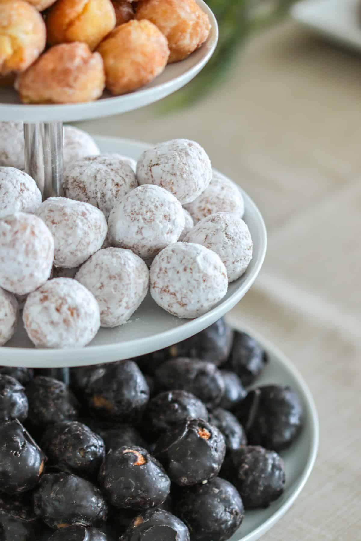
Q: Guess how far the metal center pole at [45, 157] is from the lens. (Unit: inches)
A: 16.7
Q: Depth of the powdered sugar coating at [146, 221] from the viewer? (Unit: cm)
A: 40.9
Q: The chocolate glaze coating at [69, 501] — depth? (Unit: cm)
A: 41.8
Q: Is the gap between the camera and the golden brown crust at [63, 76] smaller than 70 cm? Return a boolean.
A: true
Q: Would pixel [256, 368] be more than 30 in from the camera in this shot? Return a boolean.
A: false
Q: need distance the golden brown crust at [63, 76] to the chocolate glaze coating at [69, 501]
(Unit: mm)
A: 178
